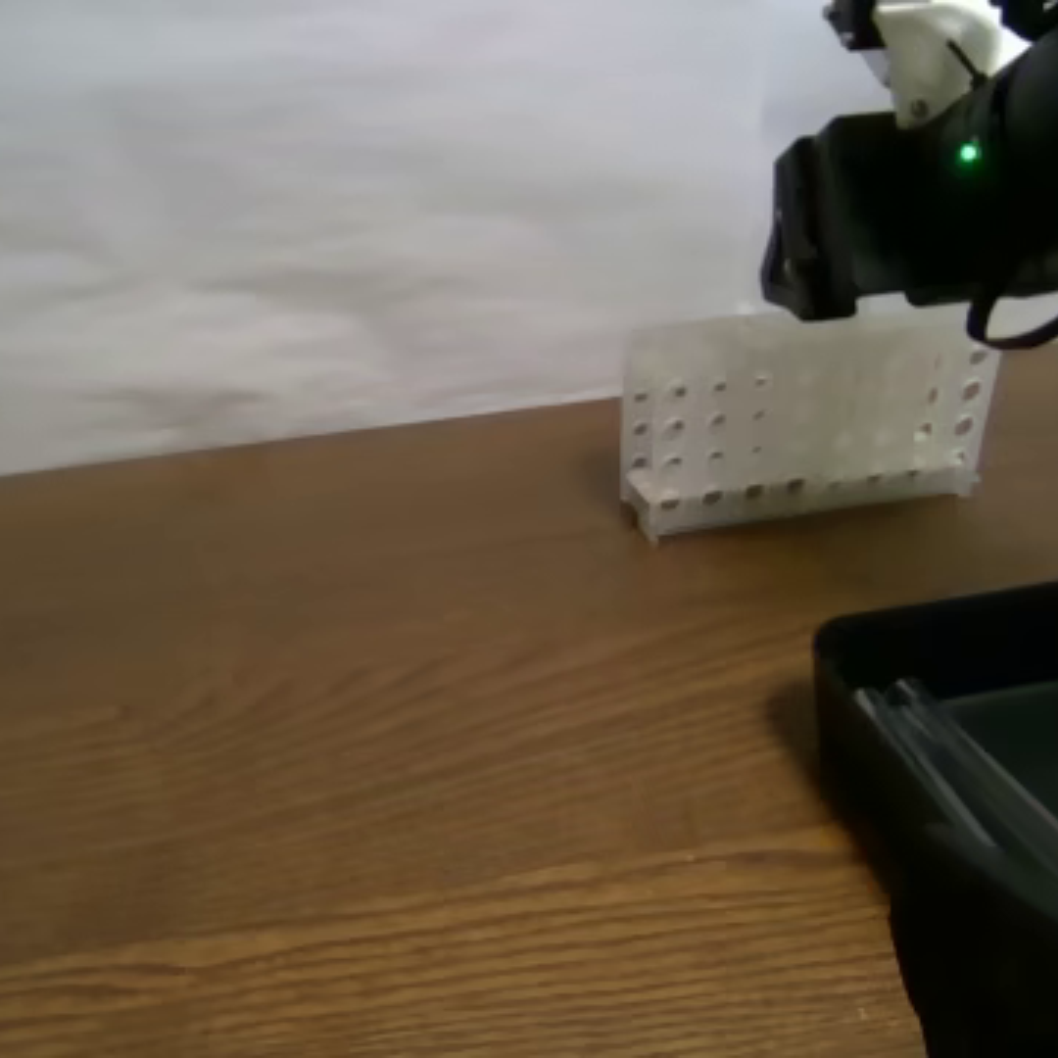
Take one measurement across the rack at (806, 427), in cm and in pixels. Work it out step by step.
Real span: about 18.5 cm
Edges: (621, 437), (994, 384)
Span in pixels = sqrt((994 - 621)^2 + (437 - 384)^2) = 377 px
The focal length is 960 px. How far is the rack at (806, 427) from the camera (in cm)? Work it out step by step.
Distance = focal length * real span / span in pixels = 960 * 18.5 / 377 = 47.1 cm
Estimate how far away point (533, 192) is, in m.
0.577
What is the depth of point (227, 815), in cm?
34.2
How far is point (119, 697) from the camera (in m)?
0.406
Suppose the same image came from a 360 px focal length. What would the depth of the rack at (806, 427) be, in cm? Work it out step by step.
Distance = focal length * real span / span in pixels = 360 * 18.5 / 377 = 17.7 cm
